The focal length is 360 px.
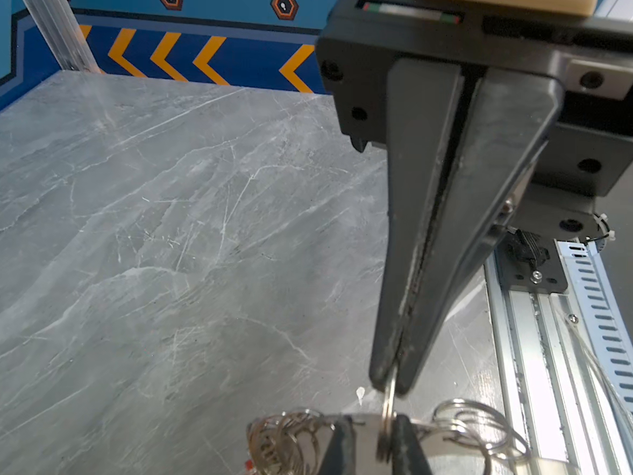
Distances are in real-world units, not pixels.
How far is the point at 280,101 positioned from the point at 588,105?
56.4 centimetres

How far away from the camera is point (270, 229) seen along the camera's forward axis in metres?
0.433

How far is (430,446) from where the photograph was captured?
0.893 ft

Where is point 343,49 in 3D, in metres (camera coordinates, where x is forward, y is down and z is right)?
(0.107, -0.052, 0.009)

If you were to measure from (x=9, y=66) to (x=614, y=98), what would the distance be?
0.850m

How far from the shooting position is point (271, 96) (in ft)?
2.053

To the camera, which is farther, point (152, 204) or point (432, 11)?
point (152, 204)

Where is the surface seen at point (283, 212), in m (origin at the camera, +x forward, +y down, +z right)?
(0.450, -0.029, -0.037)

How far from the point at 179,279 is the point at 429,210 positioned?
0.354 metres

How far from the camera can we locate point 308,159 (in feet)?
1.682

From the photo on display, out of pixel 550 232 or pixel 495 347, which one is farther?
pixel 495 347

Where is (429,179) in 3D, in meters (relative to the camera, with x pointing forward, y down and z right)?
(0.088, -0.014, 0.029)

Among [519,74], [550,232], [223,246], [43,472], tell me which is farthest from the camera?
[223,246]

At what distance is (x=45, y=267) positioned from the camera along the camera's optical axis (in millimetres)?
422

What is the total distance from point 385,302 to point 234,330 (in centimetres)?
29.0

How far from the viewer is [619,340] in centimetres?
30.8

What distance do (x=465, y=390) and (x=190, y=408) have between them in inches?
8.99

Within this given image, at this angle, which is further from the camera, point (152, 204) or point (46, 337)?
point (152, 204)

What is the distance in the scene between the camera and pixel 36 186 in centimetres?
50.7

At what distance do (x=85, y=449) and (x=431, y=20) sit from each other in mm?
354

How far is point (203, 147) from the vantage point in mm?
542

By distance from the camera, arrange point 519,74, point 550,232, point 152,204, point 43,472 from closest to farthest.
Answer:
point 519,74, point 550,232, point 43,472, point 152,204

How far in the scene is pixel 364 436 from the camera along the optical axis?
0.294ft
